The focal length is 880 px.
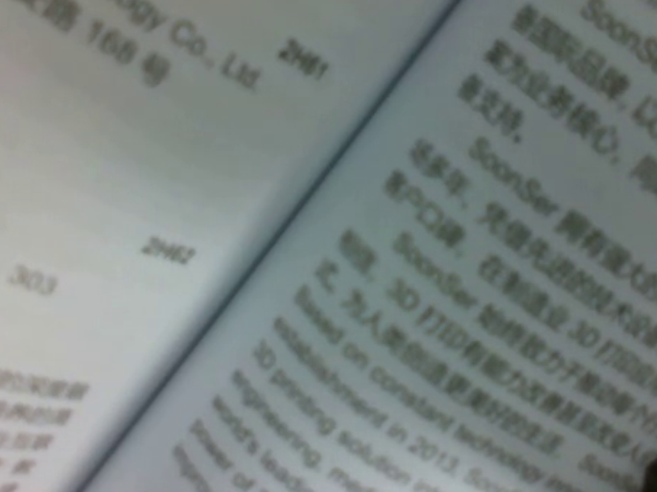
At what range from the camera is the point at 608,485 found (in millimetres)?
119

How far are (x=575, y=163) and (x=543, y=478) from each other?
0.043m

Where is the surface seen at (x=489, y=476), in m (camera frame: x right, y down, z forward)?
(0.022, 0.032, 0.119)

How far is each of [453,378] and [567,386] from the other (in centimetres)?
1.6

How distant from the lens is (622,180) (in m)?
0.112

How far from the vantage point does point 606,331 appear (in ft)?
0.377

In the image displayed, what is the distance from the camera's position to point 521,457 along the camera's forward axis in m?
0.118

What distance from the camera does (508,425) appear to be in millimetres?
117

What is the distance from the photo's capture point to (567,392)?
4.59 inches

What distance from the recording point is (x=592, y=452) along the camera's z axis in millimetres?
118

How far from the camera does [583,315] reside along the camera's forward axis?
115 mm

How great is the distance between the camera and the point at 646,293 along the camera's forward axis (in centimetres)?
11.4

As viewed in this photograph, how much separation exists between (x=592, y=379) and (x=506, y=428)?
0.52 inches

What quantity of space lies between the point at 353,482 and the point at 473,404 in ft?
0.064

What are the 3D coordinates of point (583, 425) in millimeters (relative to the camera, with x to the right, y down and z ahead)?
(35, 24, 117)

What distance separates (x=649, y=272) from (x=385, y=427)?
0.040 metres

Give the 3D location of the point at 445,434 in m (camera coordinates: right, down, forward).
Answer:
(0.016, 0.025, 0.117)

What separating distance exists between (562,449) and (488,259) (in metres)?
0.029
